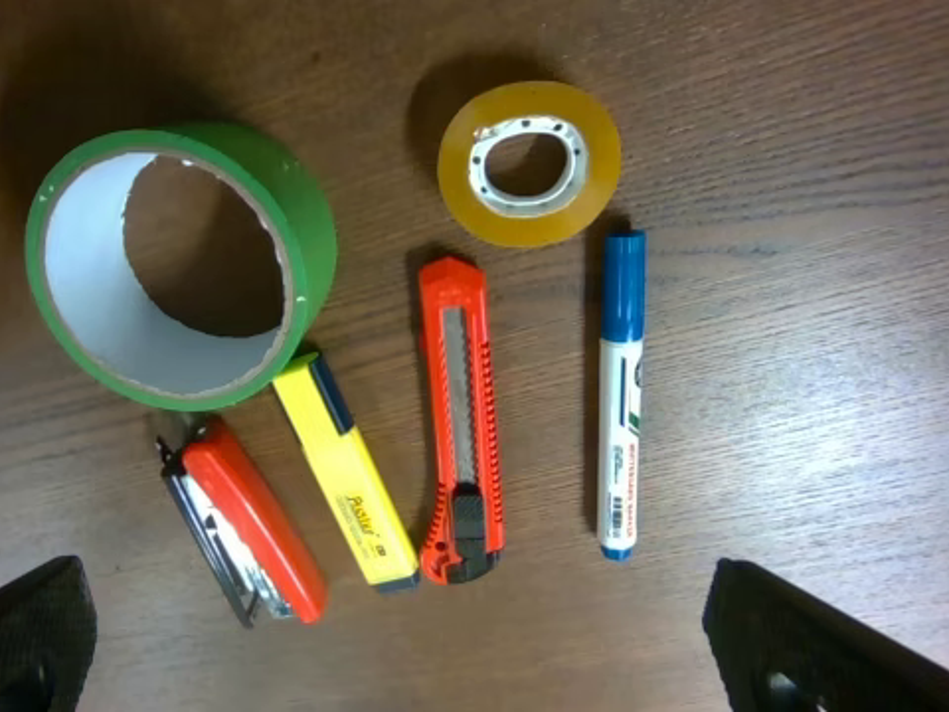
Query: Scanning the photo from the right edge inward, does the yellow tape roll at 526,107 show up earlier than the wide green tape roll at 184,368?
Result: Yes
Query: Scanning the photo from top to bottom, which of the yellow tape roll at 526,107 or the wide green tape roll at 184,368 would you reach first?
Result: The yellow tape roll
Query: Measuring x from the photo's centre, increasing to the right, is the wide green tape roll at 184,368's horizontal error positive or negative?
Result: Negative
